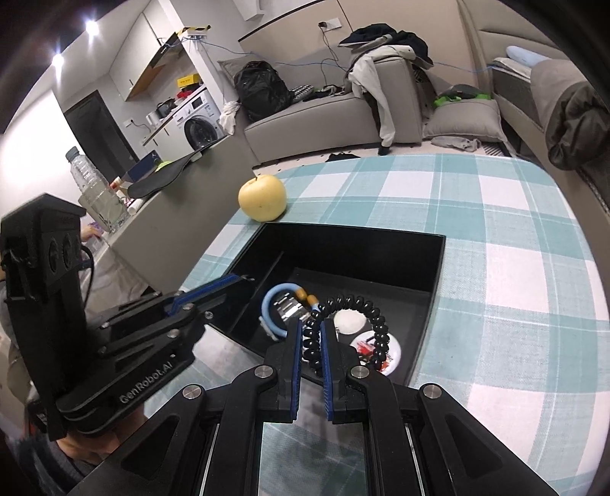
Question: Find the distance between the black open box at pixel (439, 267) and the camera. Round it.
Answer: 13 centimeters

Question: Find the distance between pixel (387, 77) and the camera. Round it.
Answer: 83 centimeters

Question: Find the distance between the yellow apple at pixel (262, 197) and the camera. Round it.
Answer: 33 centimeters

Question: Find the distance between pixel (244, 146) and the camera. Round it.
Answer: 151 centimeters

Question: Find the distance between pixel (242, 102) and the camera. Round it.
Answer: 130 centimeters

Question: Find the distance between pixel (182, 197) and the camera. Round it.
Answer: 39 centimeters

